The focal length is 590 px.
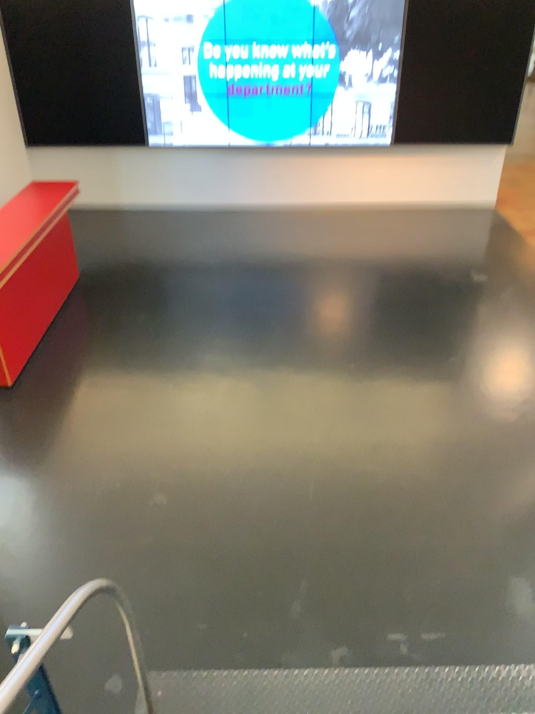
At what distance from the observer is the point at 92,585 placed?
5.59 ft

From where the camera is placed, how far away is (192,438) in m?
4.15

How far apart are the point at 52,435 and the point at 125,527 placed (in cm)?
106

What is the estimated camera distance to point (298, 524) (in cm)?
350

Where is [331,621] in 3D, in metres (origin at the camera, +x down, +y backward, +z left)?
(1.35, -2.94, -0.32)

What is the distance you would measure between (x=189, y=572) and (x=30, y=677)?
1.69 m

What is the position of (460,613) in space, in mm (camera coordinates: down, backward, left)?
(1334, -2994, -977)

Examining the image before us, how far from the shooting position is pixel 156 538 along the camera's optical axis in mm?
3395

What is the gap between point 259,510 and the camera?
3586 mm

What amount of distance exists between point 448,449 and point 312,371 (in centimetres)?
132

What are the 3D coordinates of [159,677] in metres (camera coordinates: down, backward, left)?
(1.41, -2.54, 0.46)

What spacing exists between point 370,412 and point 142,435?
1672 mm

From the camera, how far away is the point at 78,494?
3.68 m

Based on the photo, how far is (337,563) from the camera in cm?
326

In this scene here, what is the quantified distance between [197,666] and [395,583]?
44.6 inches

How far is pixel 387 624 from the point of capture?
293 cm

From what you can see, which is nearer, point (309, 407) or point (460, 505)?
point (460, 505)

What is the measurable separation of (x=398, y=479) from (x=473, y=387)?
1296 millimetres

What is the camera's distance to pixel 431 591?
3109 millimetres
